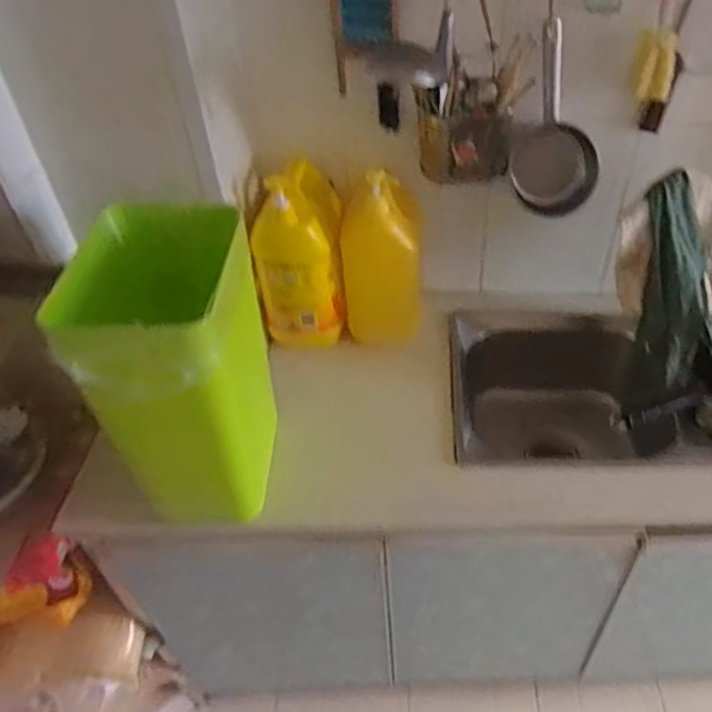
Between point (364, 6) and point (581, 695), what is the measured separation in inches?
55.28

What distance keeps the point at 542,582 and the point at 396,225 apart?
2.160 feet

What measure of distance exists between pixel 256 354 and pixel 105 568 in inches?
18.57

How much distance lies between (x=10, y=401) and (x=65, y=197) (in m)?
0.286

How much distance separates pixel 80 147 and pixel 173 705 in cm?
110.1

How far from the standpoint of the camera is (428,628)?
1167 millimetres

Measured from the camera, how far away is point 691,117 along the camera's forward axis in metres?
0.980

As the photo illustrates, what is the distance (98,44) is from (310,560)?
2.578 feet

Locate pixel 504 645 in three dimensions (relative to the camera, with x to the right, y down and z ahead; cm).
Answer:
(30.4, 58.9, 118.0)

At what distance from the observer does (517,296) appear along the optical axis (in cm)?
126.6

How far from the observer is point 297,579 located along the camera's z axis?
109.0 cm

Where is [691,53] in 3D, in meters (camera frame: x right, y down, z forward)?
(0.530, -0.475, 0.926)

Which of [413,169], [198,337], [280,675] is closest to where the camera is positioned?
[198,337]

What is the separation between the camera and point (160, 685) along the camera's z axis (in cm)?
129.5

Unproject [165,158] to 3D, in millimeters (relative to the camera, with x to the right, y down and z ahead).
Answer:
(-241, -260, 929)

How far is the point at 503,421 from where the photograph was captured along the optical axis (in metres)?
1.225

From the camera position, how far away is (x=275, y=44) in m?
1.046

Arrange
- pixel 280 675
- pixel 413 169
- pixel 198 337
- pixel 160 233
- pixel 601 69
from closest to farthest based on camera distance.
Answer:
pixel 198 337 < pixel 160 233 < pixel 601 69 < pixel 413 169 < pixel 280 675

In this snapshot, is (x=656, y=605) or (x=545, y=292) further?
(x=545, y=292)

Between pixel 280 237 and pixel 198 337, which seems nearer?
pixel 198 337

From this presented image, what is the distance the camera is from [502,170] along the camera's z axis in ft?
3.379

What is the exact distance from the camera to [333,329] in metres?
1.144

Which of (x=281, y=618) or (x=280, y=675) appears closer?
(x=281, y=618)
